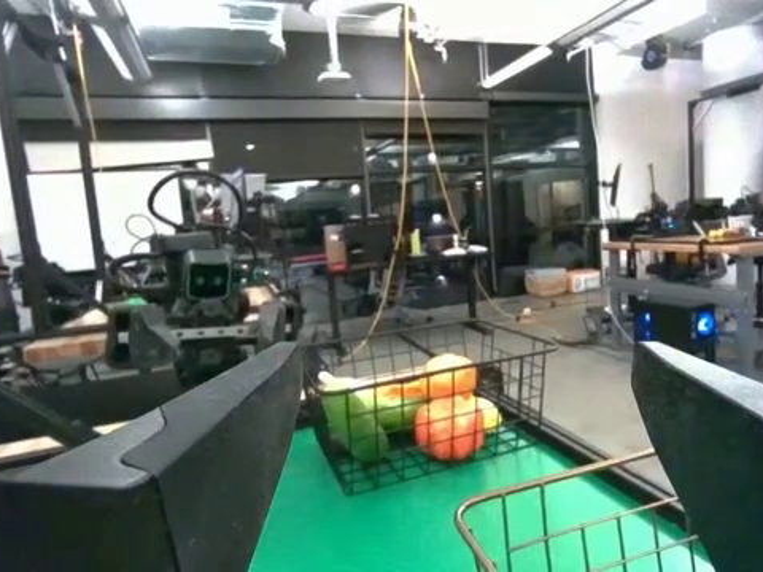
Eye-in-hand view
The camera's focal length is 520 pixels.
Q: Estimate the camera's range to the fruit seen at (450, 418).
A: 58.5 cm.
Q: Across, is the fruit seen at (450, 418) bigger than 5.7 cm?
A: Yes.
